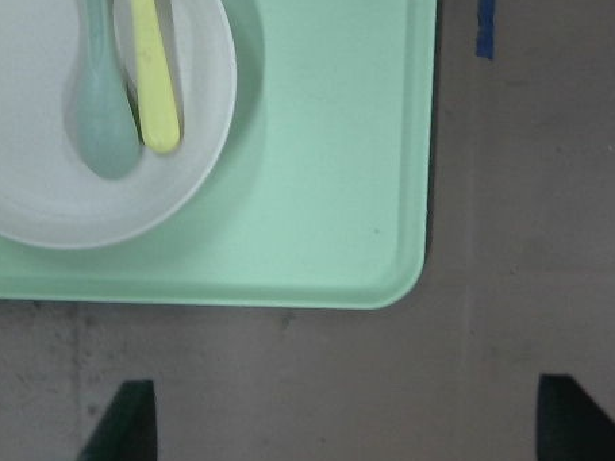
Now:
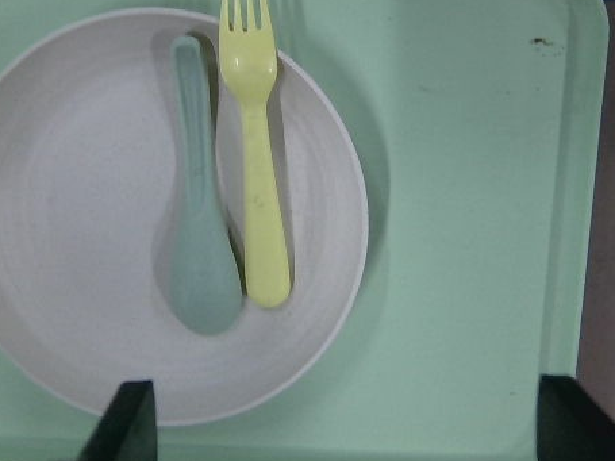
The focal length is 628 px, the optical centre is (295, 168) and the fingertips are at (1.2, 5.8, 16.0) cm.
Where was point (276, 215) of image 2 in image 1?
[163, 69]
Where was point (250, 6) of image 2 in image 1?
out of view
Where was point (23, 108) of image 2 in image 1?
out of view
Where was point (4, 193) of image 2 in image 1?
out of view
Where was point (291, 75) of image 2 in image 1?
out of view
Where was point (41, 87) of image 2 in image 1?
out of view
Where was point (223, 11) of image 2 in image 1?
out of view
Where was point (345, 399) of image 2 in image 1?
[234, 236]
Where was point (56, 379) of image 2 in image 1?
out of view
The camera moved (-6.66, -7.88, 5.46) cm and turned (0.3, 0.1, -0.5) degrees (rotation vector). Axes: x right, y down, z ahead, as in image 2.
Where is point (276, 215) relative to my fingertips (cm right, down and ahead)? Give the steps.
Same point in image 1: (163, 69)
Lens distortion: small
Without the rotation = (163, 69) rotated by (-0.3, -0.1, 0.5) degrees = (163, 71)
Disparity in y = 71 - 215 = -144 px
Pixels from centre = 71 - 168 = -97 px
Depth = (focal length × move down - pixels from centre × move ahead) / disparity = (628 × (-7.88) - (-97) × 5.46) / (-144) = (-4948.64 - (-529.62)) / (-144) = -4419.02 / (-144) = 30.7 cm
Right of the camera = (x - centre x) × depth / focal length = (276 - 295) × 30.7 / 628 = -0.9 cm
Down from the camera = (y - centre y) × depth / focal length = (215 - 168) × 30.7 / 628 = 2.3 cm
From the fingertips = (right, down, depth) - fingertips = (-0.9, 2.3, 30.7) - (1.2, 5.8, 16.0) = (-2.1, -3.5, 14.7) cm
Between the fingers? no
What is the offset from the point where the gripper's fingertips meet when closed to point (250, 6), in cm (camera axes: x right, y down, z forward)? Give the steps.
Same point in image 1: out of view, so can't triangulate
Depth by eye ≈ 28.9 cm
Right of the camera = (x - centre x) × depth / focal length = (250 - 295) × 28.9 / 628 = -2.1 cm
Down from the camera = (y - centre y) × depth / focal length = (6 - 168) × 28.9 / 628 = -7.5 cm
From the fingertips = (right, down, depth) - fingertips = (-2.1, -7.5, 28.9) - (1.2, 5.8, 16.0) = (-3.3, -13.3, 12.9) cm
Between the fingers? no
